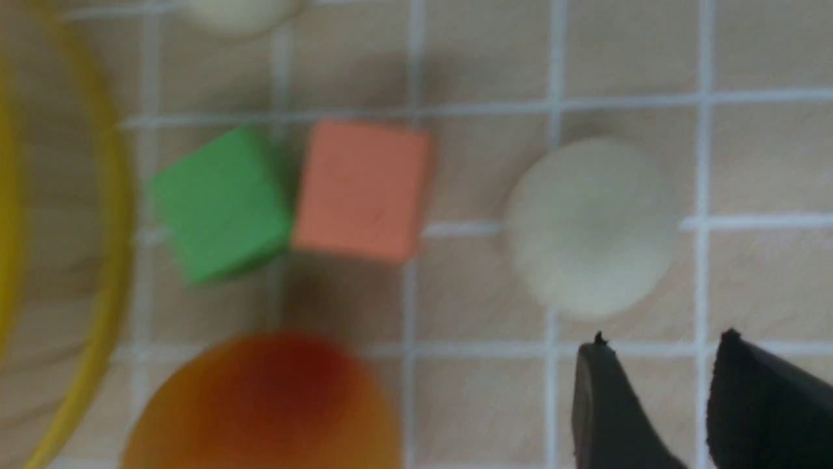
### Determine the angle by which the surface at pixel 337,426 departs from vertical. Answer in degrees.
21

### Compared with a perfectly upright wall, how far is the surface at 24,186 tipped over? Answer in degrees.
1

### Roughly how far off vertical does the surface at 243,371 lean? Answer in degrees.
27

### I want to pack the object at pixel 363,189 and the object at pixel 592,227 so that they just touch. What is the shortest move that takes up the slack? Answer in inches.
1.0

